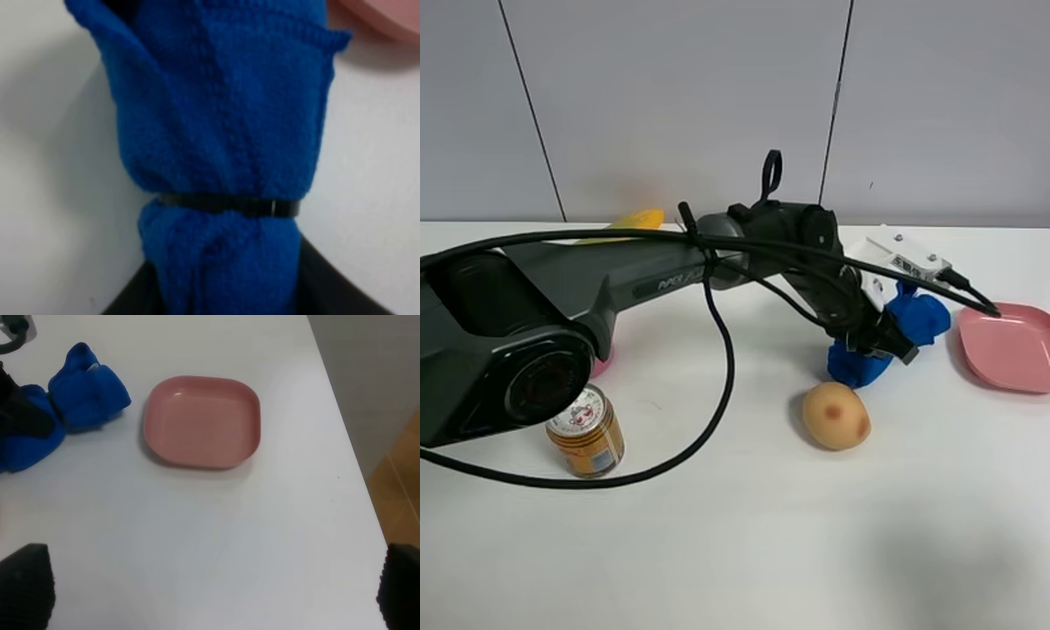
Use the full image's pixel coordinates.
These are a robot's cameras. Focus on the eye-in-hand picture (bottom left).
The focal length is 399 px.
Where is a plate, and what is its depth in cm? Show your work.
Location: (201, 421)
Opposite edges: (144, 419), (260, 426)
Apparent size = √((260 - 144)² + (426 - 419)²) = 116 px
Real size ≈ 14.6 cm
Depth = focal length × real size / apparent size = 399 × 14.6 / 116 = 50.2 cm
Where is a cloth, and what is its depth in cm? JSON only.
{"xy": [81, 397], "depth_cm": 45.0}
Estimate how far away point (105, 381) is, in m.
0.45
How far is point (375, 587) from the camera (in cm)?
40.3
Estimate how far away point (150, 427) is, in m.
0.49
